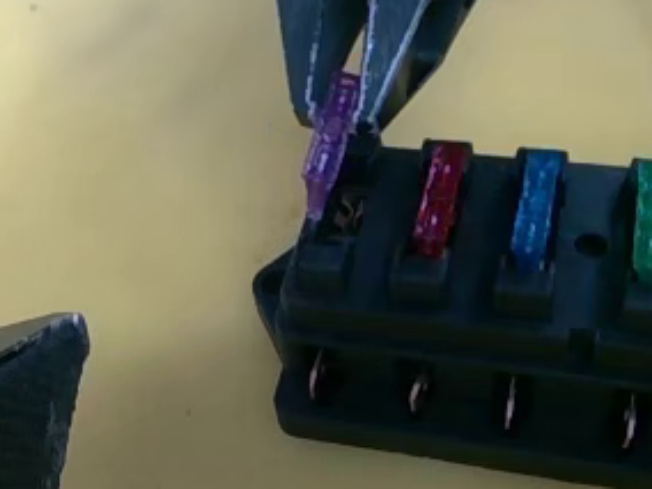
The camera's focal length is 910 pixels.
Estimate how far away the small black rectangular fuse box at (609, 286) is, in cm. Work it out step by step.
Actual size ≈ 5.1 cm
Edges: (592, 482), (620, 169)
Size in pixels = √((620 − 592)² + (482 − 169)²) = 314 px
Distance from the camera = focal length × actual size / size in pixels = 910 × 5.1 / 314 = 14.8 cm
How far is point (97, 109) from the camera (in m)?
0.212
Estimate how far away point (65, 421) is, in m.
0.098
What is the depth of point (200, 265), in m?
0.181
